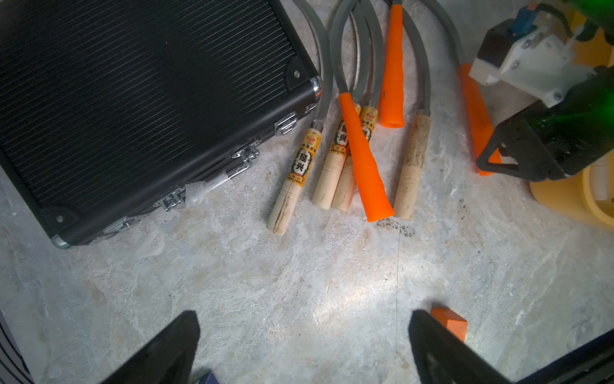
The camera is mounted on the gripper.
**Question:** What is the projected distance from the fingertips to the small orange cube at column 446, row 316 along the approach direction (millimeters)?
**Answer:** 122 millimeters

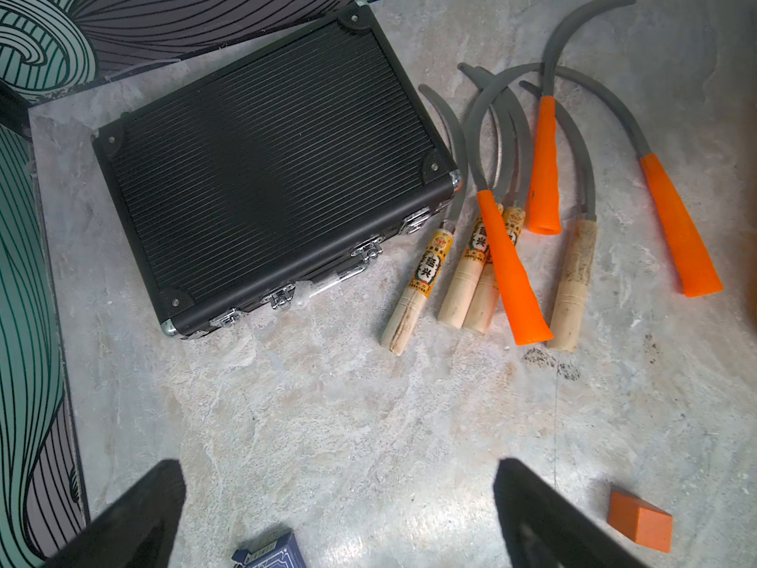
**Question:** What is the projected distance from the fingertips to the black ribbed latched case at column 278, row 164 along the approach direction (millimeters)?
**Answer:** 247 millimeters

